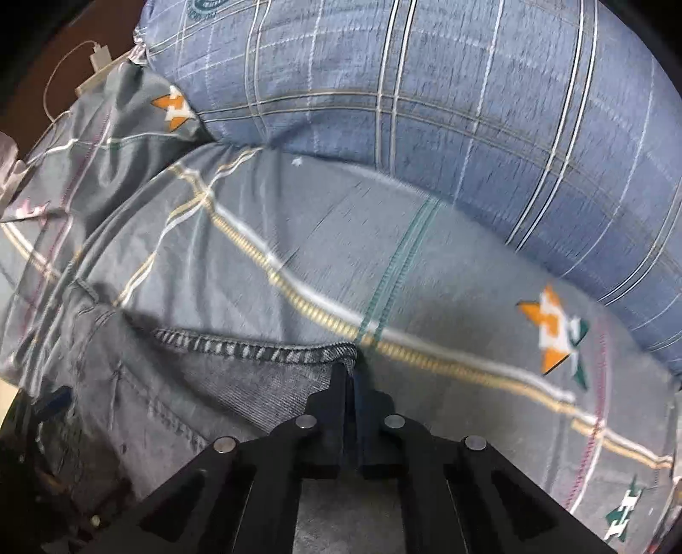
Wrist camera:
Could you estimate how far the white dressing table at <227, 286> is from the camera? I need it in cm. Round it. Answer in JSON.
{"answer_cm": null}
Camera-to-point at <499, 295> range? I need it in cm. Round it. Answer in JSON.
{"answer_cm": 14}
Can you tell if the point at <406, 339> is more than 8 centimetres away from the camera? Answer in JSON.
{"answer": true}
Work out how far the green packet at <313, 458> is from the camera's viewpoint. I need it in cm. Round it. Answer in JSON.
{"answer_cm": null}
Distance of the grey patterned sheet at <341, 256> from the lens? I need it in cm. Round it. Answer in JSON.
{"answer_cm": 14}
